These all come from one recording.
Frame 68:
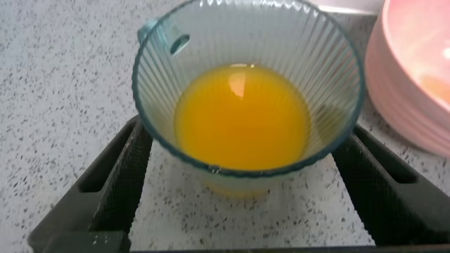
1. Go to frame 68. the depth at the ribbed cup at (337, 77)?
~0.094 m
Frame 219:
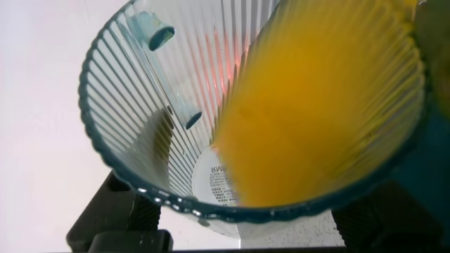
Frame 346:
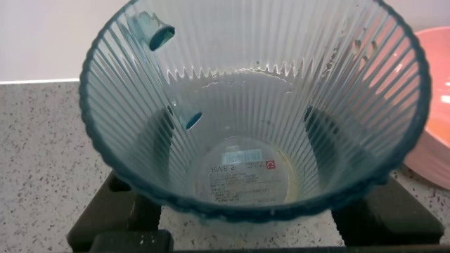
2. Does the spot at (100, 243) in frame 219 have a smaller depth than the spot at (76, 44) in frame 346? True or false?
True
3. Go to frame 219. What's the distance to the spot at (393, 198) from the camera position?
~0.071 m
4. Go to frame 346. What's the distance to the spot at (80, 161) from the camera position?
~0.228 m
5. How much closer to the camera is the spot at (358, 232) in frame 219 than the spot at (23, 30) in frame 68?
0.177 m
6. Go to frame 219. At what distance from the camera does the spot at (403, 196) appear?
~0.071 m
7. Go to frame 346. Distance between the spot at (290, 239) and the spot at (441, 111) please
~0.189 m
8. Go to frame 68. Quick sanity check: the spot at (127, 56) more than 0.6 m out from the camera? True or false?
False
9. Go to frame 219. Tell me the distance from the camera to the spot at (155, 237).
~0.065 m
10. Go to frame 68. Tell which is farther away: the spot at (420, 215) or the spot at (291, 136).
The spot at (291, 136)
